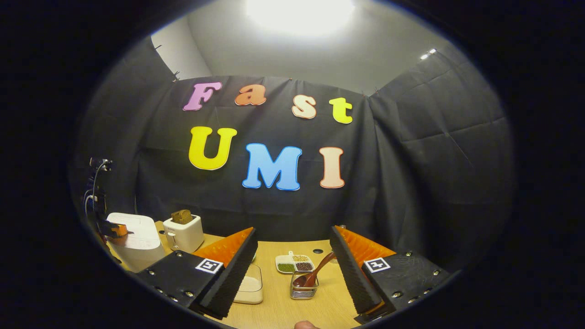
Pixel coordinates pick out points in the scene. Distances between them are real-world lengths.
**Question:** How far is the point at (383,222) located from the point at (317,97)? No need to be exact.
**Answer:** Close to 115 centimeters.

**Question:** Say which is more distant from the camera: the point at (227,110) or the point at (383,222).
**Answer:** The point at (227,110) is further away.

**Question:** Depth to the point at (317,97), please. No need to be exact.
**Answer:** It's roughly 109 centimeters from the lens.

